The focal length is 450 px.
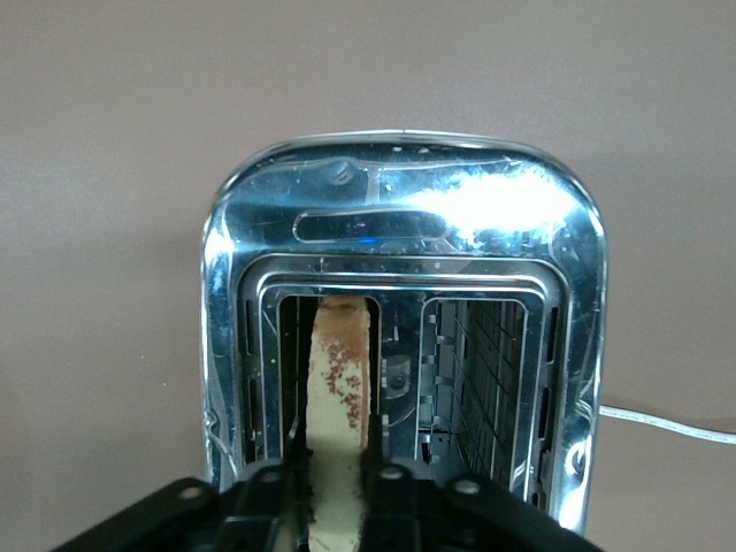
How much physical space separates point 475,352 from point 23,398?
0.377 metres

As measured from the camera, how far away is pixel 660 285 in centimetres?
33.6

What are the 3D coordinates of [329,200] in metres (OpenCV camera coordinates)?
(-0.014, -0.026, 0.153)

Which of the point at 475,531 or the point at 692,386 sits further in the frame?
the point at 692,386

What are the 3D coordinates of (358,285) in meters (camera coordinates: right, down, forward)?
(-0.004, 0.003, 0.156)

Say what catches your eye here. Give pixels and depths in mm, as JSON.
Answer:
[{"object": "toast", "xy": [339, 403], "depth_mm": 134}]

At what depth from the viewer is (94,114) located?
327 mm

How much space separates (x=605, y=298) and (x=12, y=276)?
417 millimetres

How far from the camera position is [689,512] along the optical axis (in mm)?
368

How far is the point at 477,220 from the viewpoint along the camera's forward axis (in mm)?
151

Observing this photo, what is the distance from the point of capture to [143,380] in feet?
1.189

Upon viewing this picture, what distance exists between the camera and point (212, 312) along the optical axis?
0.163 metres

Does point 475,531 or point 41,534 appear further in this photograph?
point 41,534

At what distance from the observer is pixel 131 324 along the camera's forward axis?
1.163 feet

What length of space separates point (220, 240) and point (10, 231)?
296 mm

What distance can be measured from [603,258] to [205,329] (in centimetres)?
14.5

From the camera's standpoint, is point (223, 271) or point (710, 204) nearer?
point (223, 271)

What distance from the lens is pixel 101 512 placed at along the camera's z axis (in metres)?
0.385
